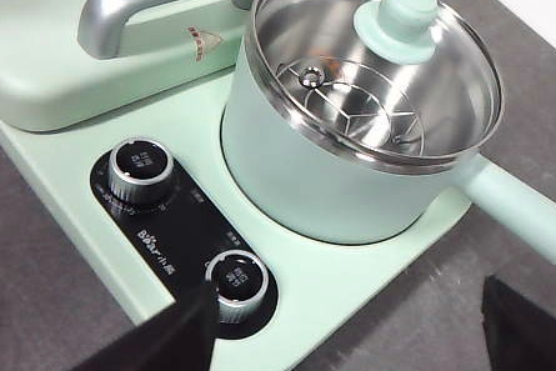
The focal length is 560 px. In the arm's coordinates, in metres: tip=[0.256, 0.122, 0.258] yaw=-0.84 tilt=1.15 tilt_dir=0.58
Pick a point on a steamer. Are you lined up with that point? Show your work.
Steamer: pixel (316, 179)
Going straight down, the gripper lands: below the image
Gap right in the image ≈ 0.019 m
Gap up in the image ≈ 0.136 m
Image right, in the arm's axes = (cos(yaw), sin(yaw)) = (cos(-0.84), sin(-0.84)) = (0.667, -0.745)
Image up, in the arm's axes = (-sin(yaw), cos(yaw)) = (0.745, 0.667)
Move = gap right × image right + gap up × image up = 0.019 × (0.667, -0.745) + 0.136 × (0.745, 0.667) = (0.114, 0.077) m
Goal = tip + move = (0.256, 0.122) + (0.114, 0.077) = (0.370, 0.199) m
Distance to move = √(0.114² + 0.077²) = 0.138 m
Lined up (within 0.02 m)? 0.138 ≥ 0.02, so no
